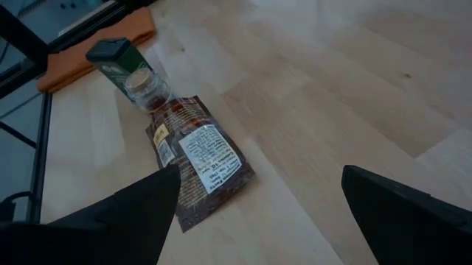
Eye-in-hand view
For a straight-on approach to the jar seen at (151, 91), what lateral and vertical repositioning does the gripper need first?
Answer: Left by 99 mm, then up by 9 mm.
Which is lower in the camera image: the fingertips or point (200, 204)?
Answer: Point (200, 204).
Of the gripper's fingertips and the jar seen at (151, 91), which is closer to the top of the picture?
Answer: The jar seen at (151, 91).
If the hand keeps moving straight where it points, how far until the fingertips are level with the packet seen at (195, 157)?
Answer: 110 mm.
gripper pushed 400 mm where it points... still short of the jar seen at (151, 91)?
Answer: No.
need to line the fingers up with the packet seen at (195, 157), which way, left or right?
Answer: Left.
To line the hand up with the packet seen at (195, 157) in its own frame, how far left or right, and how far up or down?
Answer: Left by 50 mm, then down by 47 mm.
